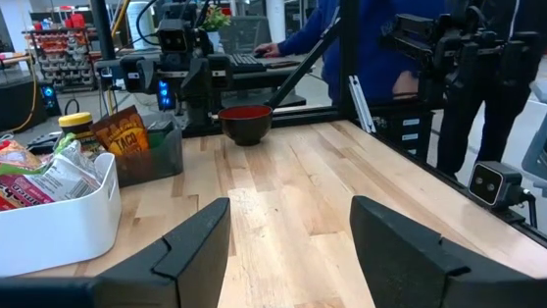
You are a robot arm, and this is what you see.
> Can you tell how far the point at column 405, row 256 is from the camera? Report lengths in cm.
about 7.4 cm
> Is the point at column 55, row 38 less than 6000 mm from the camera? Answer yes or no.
yes
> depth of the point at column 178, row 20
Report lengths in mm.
about 527 mm
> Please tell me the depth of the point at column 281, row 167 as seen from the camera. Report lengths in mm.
about 567 mm
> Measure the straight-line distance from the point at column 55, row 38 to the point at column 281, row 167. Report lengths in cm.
about 506.9 cm
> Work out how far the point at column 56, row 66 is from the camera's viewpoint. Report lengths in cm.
about 440.3 cm
